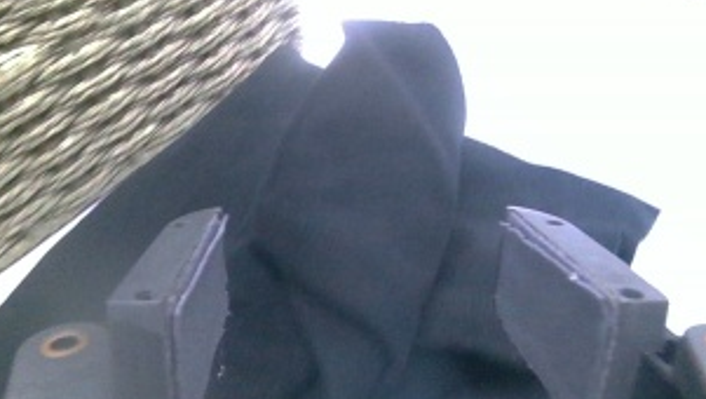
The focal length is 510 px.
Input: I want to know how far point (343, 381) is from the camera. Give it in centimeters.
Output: around 13.6 centimeters
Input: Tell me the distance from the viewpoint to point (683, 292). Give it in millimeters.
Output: around 174 millimeters
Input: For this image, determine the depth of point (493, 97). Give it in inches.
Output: around 9.6 inches
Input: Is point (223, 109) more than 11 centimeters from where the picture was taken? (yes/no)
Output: yes
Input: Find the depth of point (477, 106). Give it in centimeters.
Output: around 23.9 centimeters
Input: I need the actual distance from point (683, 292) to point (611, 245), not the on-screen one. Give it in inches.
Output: around 1.0 inches
